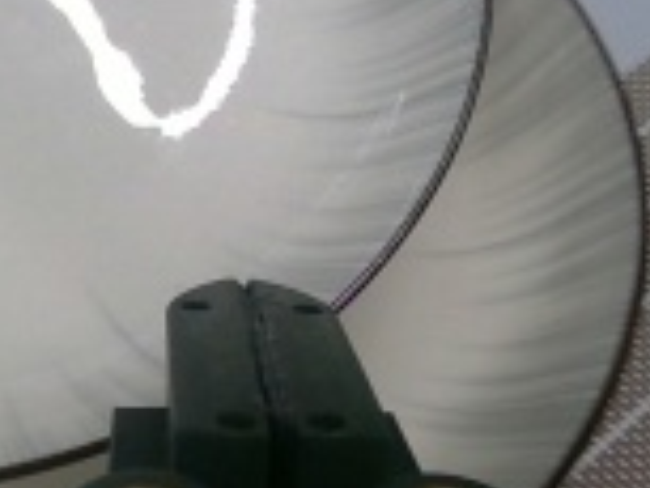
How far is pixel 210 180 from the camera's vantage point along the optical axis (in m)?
0.171

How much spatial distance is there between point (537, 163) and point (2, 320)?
8.7cm

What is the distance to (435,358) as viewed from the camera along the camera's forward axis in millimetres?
129

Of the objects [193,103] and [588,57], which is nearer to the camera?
[588,57]

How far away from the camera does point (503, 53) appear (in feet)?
0.520

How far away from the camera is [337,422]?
3.20 inches

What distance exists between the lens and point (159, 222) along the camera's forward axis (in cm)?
16.5

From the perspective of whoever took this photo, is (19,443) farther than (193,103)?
No

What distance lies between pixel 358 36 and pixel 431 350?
0.072 metres

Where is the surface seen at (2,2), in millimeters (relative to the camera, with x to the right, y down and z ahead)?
(-67, -50, 188)

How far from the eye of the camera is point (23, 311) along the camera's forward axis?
149 millimetres

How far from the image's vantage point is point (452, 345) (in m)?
0.129

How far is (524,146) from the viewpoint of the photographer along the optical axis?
14.6 cm

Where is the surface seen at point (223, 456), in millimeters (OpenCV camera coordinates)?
(-9, 18, 78)

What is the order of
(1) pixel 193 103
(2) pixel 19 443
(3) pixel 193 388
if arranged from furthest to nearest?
(1) pixel 193 103, (2) pixel 19 443, (3) pixel 193 388

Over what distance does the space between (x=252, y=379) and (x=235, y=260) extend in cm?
7.4

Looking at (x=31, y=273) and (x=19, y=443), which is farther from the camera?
(x=31, y=273)

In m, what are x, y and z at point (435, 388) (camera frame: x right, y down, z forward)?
(0.014, 0.019, 0.123)

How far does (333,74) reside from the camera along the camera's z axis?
178mm

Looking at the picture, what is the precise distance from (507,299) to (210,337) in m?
0.047

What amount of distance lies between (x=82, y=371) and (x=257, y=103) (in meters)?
0.065

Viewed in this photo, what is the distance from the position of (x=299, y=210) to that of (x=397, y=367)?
0.042 metres

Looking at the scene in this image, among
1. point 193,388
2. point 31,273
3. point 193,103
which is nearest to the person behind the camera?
point 193,388
